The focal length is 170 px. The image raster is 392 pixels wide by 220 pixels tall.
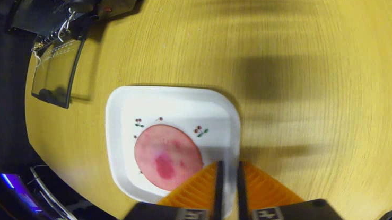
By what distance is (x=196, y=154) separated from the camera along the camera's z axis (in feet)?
0.553

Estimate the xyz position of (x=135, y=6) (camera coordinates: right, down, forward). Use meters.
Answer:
(-0.101, -0.169, 0.204)

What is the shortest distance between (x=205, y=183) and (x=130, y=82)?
160mm

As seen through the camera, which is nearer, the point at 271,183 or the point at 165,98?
the point at 271,183

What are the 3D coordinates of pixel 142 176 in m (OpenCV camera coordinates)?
(-0.071, 0.096, 0.200)

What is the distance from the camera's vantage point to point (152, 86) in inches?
7.51

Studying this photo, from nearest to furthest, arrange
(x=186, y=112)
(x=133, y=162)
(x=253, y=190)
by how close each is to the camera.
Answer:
(x=253, y=190)
(x=186, y=112)
(x=133, y=162)

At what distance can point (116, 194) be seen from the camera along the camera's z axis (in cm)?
24.7

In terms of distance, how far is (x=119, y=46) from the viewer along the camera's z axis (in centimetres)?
21.4

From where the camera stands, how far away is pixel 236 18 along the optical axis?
14.6 cm

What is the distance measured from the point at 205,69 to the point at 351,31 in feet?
0.509

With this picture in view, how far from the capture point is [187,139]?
17.1cm

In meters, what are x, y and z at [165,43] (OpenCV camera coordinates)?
(-0.038, -0.084, 0.181)

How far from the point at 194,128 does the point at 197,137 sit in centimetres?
1.0

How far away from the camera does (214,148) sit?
16.2cm

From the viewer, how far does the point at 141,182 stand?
0.203 metres

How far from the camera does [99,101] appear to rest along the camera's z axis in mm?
237

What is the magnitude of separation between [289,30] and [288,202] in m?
0.158

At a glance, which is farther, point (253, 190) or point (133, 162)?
point (133, 162)

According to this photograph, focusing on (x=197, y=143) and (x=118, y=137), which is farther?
(x=118, y=137)

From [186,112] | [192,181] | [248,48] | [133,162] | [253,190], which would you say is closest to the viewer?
[253,190]

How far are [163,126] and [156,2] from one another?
181 mm

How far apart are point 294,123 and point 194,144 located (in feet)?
0.316
